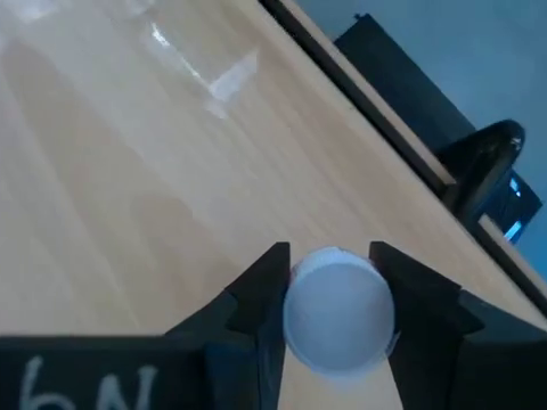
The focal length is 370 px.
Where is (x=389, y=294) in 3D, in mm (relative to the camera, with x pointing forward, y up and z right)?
(87, -21, 28)

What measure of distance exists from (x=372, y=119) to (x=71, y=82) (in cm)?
14.9

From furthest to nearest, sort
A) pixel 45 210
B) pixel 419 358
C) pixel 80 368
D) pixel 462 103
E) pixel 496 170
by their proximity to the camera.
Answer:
pixel 462 103 > pixel 496 170 > pixel 45 210 > pixel 419 358 > pixel 80 368

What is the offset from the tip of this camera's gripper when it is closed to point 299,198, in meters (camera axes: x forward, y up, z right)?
(0.064, 0.021, -0.004)

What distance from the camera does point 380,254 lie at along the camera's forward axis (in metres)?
0.102

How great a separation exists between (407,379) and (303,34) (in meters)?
0.181

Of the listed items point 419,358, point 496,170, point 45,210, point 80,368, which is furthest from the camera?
point 496,170

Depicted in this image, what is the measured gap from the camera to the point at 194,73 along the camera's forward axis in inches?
6.86

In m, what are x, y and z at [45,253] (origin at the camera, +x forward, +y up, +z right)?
(0.162, -0.021, -0.097)

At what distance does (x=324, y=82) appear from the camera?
17.8 cm

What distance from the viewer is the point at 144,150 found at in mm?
169

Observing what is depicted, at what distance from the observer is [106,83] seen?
0.171 m

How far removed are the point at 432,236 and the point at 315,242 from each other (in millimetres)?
58

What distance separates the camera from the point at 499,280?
0.177 meters

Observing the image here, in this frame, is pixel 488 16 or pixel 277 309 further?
pixel 488 16

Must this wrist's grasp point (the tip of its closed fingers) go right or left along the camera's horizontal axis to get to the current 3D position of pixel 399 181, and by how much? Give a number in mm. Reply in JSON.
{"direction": "right", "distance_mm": 45}

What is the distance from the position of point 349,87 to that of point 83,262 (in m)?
0.160

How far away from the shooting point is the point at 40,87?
0.168 meters

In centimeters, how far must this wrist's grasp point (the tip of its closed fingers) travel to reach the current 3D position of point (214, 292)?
7.4

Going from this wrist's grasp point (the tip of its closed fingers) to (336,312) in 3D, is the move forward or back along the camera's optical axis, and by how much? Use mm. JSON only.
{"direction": "back", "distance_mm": 25}

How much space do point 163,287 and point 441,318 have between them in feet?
0.413

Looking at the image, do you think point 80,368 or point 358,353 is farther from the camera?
point 358,353

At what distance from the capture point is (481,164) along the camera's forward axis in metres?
0.199

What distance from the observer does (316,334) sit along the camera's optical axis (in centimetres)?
8.3

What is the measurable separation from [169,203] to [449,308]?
12.8 cm

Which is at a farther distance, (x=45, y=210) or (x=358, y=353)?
(x=45, y=210)

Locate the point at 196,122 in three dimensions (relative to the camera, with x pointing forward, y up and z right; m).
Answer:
(0.172, 0.038, -0.035)
